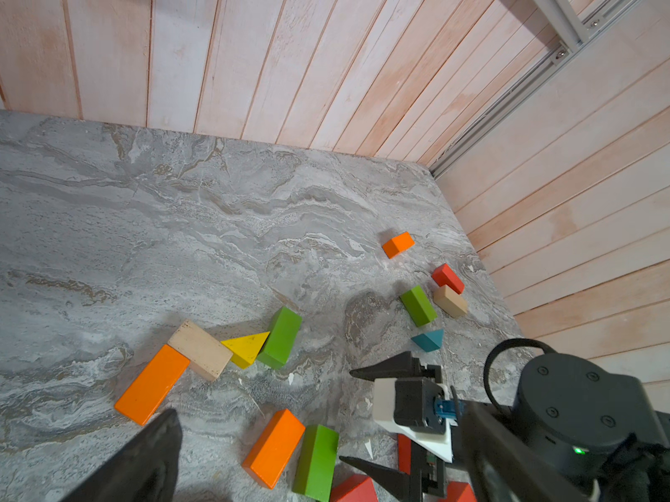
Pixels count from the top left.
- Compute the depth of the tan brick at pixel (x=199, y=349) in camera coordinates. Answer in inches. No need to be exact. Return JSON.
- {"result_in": 11}
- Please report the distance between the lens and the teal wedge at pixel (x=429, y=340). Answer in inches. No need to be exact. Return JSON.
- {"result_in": 18}
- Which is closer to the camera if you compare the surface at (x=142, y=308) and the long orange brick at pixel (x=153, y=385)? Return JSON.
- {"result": "long orange brick at pixel (x=153, y=385)"}
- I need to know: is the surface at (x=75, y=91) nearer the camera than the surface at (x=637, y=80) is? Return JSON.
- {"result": true}
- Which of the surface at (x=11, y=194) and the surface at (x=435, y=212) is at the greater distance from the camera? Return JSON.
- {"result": "surface at (x=435, y=212)"}
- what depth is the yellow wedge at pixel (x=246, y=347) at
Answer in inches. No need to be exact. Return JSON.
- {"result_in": 12}
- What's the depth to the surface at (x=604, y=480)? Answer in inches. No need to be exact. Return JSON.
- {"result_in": 7}
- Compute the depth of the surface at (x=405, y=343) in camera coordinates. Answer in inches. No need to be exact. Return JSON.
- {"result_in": 18}
